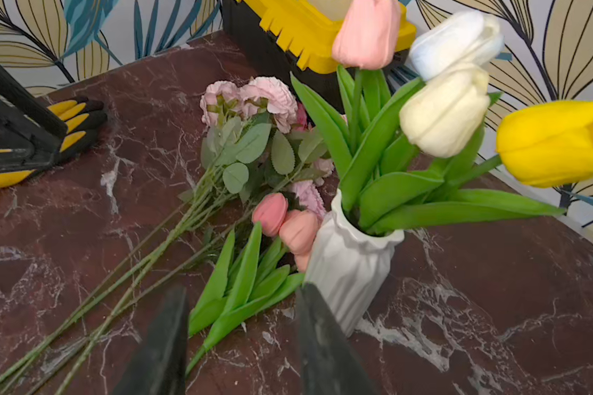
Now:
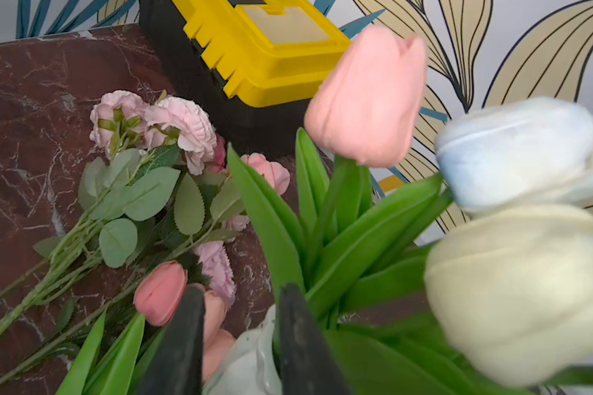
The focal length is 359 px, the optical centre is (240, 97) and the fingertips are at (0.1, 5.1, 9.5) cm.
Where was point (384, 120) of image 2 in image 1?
[369, 41]
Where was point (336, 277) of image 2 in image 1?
[367, 146]
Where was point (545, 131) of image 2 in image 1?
[457, 28]
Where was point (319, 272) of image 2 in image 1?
[358, 146]
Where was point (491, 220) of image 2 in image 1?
[429, 80]
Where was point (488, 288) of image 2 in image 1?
[419, 108]
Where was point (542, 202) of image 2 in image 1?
[457, 65]
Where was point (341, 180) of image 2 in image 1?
[361, 80]
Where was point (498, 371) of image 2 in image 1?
[431, 145]
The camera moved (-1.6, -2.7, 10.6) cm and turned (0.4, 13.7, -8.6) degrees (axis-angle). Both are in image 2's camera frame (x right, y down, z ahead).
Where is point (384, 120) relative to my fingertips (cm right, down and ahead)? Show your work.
Same point in image 1: (369, 41)
Lens distortion: small
With the camera's turn undone = (369, 41) rotated by (-0.4, -13.7, 8.6) degrees = (285, 59)
Disparity in x = 285 - 384 = -99 px
Pixels from centre = 285 - 240 = 45 px
Depth = (focal length * move right - pixels from centre * move ahead) / disparity = (359 * (-1.6) - 45 * 10.6) / (-99) = (-574.4 - 477) / (-99) = -1051.4 / (-99) = 10.6 cm
Right of the camera = (x - centre x) * depth / focal length = (384 - 240) * 10.6 / 359 = 4.3 cm
Down from the camera = (y - centre y) * depth / focal length = (120 - 97) * 10.6 / 359 = 0.7 cm
From the fingertips = (right, down, depth) - fingertips = (4.3, 0.7, 10.6) - (0.1, 5.1, 9.5) = (4.2, -4.4, 1.1) cm
Is that point where the fingertips would close? no
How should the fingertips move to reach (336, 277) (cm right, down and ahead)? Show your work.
Same point in image 1: (367, 146)
Lens distortion: small
With the camera's turn undone = (367, 146) rotated by (-0.4, -13.7, 8.6) degrees = (268, 157)
Disparity in y = 157 - 277 = -120 px
Pixels from centre = 157 - 97 = 60 px
Depth = (focal length * move down - pixels from centre * move ahead) / disparity = (359 * (-2.7) - 60 * 10.6) / (-120) = (-969.3 - 636) / (-120) = -1605.3 / (-120) = 13.4 cm
Right of the camera ~ 3.5 cm
Down from the camera ~ 6.2 cm
From the fingertips = (right, down, depth) - fingertips = (3.5, 6.2, 13.4) - (0.1, 5.1, 9.5) = (3.4, 1.1, 3.9) cm
Is that point where the fingertips would close? no
